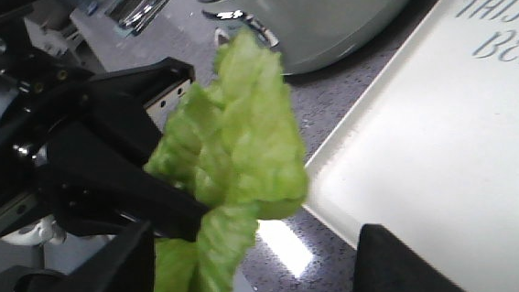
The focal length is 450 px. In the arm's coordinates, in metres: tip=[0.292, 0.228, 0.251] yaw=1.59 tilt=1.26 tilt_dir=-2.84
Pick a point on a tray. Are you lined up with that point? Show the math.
Tray: at (437, 157)
Where the gripper would land if lowered vertically: (256, 258)
Offset right in the picture ≈ 0.015 m
Offset up in the picture ≈ 0.164 m
Picture right, in the arm's axes = (cos(yaw), sin(yaw)) = (cos(1.59), sin(1.59)) = (-0.019, 1.000)
Picture up, in the arm's axes = (-sin(yaw), cos(yaw)) = (-1.000, -0.019)
Move = offset right * picture right + offset up * picture up = 0.015 * (-0.019, 1.000) + 0.164 * (-1.000, -0.019) = (-0.164, 0.012) m
Goal = tip + move = (0.292, 0.228) + (-0.164, 0.012) = (0.128, 0.240) m
Distance to move = sqrt((-0.164)^2 + 0.012^2) = 0.164 m
Lined up (within 0.02 m)? 0.164 >= 0.02, so no
